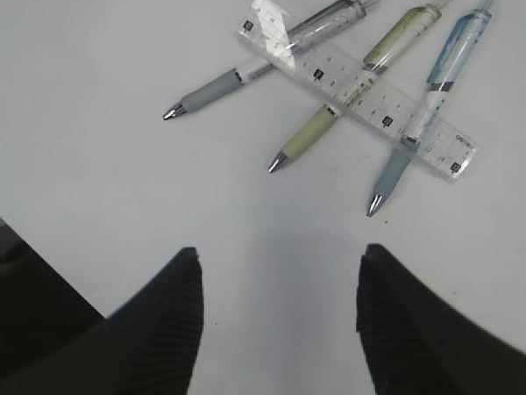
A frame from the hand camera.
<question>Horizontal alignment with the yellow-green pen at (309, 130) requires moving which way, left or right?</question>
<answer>right</answer>
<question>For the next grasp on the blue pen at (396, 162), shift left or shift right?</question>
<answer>right</answer>
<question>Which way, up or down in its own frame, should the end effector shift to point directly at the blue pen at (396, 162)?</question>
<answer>down</answer>
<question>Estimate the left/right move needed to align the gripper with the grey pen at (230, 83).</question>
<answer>left by 1.1 inches</answer>
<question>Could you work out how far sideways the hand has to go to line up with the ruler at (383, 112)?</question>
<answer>right by 2.6 inches</answer>
